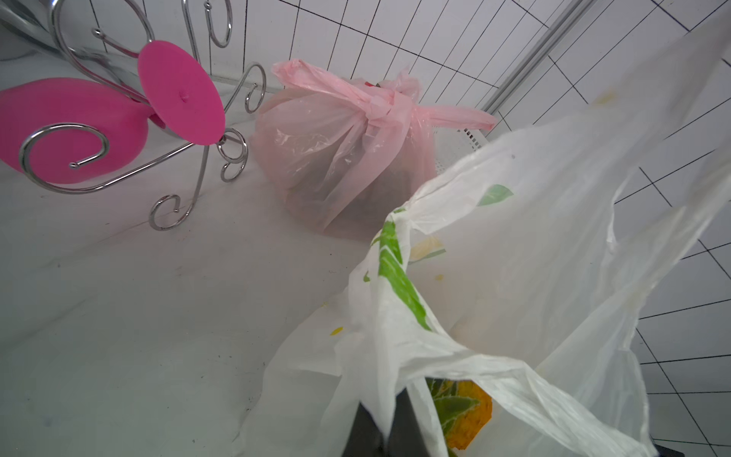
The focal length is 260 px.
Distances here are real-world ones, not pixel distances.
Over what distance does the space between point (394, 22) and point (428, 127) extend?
0.321 meters

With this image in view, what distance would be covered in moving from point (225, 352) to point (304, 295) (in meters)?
0.104

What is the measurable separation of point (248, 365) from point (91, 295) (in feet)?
0.534

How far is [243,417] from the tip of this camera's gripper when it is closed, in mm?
251

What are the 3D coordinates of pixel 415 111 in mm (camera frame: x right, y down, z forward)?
(47, -134, 311)

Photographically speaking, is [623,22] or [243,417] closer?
[243,417]

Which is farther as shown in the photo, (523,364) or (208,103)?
(208,103)

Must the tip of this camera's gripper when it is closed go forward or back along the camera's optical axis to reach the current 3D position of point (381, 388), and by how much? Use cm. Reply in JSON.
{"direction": "back", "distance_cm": 2.1}

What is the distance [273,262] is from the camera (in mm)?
346

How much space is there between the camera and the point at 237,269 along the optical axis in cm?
32.1

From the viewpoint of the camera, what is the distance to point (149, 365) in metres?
0.247

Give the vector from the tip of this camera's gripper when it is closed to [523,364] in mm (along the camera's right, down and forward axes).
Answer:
(55, -3, 1)

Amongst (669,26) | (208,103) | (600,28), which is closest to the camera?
(208,103)

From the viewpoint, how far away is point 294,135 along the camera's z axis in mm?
324

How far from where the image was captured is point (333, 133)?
0.328m

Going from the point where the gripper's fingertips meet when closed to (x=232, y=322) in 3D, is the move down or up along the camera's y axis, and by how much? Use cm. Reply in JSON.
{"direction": "down", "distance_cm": 5.0}

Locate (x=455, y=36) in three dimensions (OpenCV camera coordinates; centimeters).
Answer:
(17.2, -39.3, 55.9)

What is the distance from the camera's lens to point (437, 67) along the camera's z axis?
614 mm

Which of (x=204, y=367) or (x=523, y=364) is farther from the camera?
(x=204, y=367)

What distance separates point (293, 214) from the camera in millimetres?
386

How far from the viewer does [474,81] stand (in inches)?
26.94

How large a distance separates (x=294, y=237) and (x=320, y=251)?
43mm

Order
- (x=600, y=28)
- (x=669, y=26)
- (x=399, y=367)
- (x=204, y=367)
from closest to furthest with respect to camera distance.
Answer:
1. (x=399, y=367)
2. (x=204, y=367)
3. (x=669, y=26)
4. (x=600, y=28)

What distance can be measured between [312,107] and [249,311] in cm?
24.3

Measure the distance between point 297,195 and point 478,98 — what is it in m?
0.640

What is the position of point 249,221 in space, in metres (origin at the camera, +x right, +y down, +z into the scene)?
(-0.177, -0.009, 0.356)

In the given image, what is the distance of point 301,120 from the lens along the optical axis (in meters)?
0.317
